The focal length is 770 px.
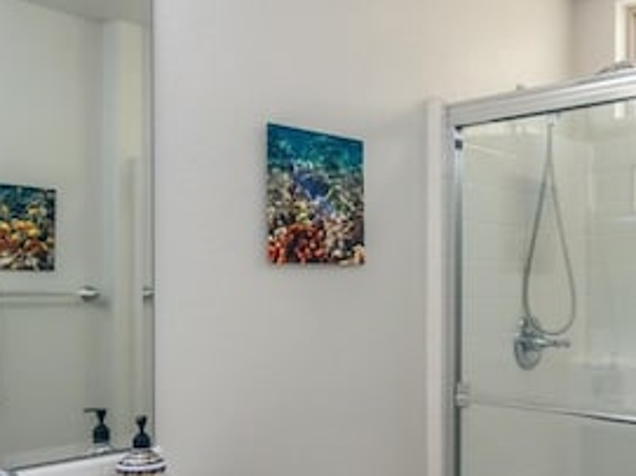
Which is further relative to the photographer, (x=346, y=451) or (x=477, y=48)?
(x=477, y=48)

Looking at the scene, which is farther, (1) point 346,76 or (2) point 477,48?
(2) point 477,48

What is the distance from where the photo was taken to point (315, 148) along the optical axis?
1904 mm

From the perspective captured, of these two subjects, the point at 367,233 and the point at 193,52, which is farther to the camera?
the point at 367,233

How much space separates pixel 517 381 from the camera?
7.14ft

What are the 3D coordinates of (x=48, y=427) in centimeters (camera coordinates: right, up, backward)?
(-48, -35, -144)

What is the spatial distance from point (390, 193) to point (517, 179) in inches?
15.3

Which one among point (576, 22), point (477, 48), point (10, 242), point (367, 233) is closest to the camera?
point (10, 242)

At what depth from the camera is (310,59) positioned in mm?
1933

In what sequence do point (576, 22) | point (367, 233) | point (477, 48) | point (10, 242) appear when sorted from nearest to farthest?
point (10, 242)
point (367, 233)
point (477, 48)
point (576, 22)

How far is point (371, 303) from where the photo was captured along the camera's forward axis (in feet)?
6.76

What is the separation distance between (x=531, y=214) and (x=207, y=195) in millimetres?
998

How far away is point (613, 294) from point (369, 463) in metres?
0.81

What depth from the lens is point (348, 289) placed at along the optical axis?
2.00 m

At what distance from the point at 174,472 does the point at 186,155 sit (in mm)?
653

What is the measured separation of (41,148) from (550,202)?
4.46 feet

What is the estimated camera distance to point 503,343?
2.20 metres

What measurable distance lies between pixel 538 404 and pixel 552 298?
0.31 m

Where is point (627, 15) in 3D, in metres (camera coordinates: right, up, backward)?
(1.20, 0.86, -2.91)

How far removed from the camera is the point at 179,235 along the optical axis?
1642 millimetres

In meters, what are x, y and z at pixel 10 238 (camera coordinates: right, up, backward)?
(-0.53, -0.01, -1.45)

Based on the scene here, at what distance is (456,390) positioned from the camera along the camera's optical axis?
2.22 m

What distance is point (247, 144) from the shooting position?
1776mm
